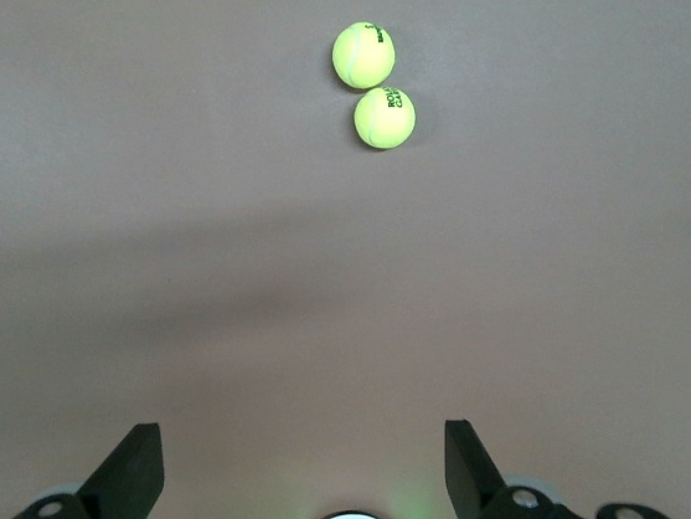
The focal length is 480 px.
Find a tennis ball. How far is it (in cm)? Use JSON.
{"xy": [364, 56], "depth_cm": 49.8}
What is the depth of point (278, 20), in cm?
54.6
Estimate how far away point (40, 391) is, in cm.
64.5
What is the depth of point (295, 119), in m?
0.572
